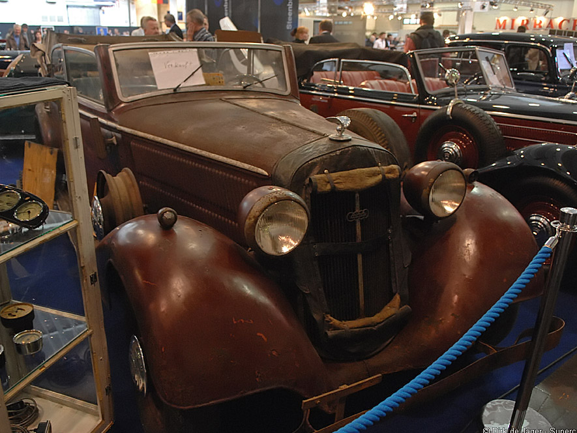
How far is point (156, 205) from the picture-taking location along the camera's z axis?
2.93 metres

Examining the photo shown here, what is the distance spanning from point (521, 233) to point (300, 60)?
441cm

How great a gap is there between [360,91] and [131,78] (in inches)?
130

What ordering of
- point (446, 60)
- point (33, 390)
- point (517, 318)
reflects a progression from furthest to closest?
1. point (446, 60)
2. point (517, 318)
3. point (33, 390)

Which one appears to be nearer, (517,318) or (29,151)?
(29,151)

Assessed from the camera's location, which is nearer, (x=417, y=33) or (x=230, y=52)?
(x=230, y=52)

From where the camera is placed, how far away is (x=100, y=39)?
14.9ft

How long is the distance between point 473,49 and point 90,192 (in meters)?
4.22

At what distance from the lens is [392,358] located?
6.92 ft

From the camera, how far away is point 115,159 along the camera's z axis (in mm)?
3222

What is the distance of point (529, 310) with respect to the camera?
3261 millimetres

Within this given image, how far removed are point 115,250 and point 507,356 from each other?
169 cm

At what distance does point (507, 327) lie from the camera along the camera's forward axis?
2.49 meters

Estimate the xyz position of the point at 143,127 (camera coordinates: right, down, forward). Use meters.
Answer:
(-0.85, -0.52, 2.89)

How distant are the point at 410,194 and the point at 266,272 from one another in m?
0.79

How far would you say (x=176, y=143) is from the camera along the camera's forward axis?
2.65 meters

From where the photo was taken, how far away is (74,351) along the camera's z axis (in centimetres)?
245

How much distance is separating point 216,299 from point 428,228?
128 cm

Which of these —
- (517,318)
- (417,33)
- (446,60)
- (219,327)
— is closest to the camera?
(219,327)

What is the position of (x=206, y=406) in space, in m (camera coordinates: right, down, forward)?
(-0.28, 0.65, 1.68)

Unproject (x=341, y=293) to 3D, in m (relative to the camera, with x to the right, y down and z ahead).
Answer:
(0.22, 0.32, 2.11)

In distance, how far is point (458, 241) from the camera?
232 cm

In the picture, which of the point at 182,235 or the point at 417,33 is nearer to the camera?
the point at 182,235
